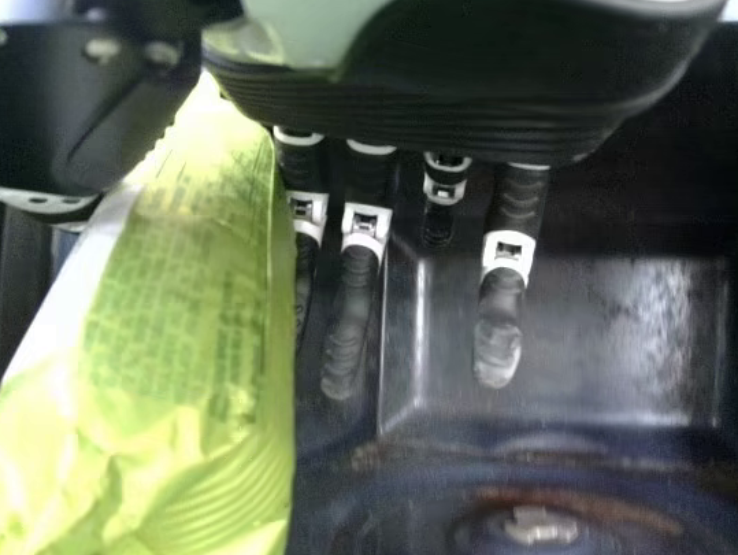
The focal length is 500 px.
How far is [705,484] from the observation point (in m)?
0.256

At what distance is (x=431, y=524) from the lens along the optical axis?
263 mm

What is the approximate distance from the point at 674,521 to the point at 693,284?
183mm

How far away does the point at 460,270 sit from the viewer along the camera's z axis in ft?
1.363

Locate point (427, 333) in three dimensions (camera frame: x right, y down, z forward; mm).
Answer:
(50, 48, 423)

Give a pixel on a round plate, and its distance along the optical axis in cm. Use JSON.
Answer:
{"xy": [536, 535], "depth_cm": 22.9}

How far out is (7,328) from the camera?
17.8 cm

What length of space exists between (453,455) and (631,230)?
215 mm

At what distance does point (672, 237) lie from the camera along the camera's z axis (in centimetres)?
32.5

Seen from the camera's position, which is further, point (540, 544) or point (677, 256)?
point (677, 256)

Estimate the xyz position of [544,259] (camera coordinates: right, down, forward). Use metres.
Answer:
(0.138, -0.013, 0.380)

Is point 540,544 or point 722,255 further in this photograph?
point 722,255

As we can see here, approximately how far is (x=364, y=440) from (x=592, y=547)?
20.9cm

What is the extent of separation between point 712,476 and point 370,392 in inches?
10.45

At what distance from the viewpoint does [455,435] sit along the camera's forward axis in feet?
1.275

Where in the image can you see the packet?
(152,363)

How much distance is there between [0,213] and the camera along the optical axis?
17.7 centimetres

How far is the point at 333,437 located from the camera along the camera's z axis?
0.368 meters

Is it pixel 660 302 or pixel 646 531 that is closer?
pixel 646 531
